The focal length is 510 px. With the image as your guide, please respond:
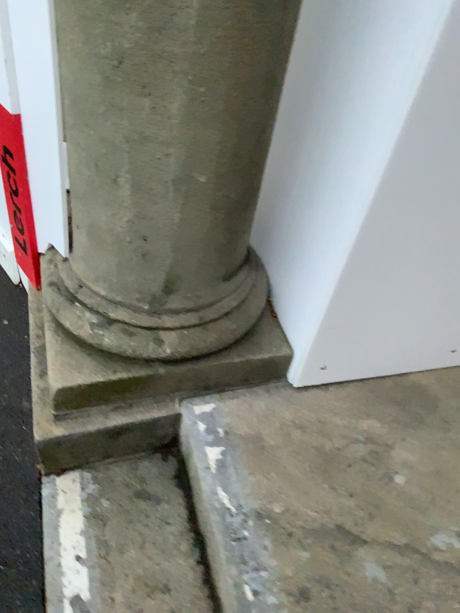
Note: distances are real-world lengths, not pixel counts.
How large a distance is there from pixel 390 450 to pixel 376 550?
0.80 ft

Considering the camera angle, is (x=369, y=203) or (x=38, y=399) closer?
(x=369, y=203)

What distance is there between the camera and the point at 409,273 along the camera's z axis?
1071 millimetres

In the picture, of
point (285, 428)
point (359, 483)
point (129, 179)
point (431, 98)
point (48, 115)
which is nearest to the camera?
point (431, 98)

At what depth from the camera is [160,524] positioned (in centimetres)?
115

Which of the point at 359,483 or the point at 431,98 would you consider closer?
the point at 431,98

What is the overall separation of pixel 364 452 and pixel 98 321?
0.68 meters

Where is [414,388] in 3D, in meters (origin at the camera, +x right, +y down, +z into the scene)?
(0.49, 0.23, 1.34)

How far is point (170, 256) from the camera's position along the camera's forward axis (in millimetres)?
1014

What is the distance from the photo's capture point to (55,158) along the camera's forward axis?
1037mm

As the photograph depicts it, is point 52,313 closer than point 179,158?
No

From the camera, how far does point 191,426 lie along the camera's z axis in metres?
1.17

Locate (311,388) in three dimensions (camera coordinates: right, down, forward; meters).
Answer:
(0.21, 0.22, 1.28)

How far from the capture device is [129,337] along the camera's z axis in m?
1.10

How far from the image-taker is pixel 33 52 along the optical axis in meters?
0.94

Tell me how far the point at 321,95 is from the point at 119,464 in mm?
960

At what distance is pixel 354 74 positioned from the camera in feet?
2.98

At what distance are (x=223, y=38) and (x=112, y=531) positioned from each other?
1.02 meters

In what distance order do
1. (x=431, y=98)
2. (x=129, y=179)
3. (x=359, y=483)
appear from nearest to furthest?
(x=431, y=98)
(x=129, y=179)
(x=359, y=483)

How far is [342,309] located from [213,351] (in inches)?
12.6

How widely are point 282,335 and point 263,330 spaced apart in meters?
0.05

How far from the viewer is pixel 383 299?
1.10 meters

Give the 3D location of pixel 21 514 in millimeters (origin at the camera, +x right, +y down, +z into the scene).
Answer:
(-482, 499, 1176)
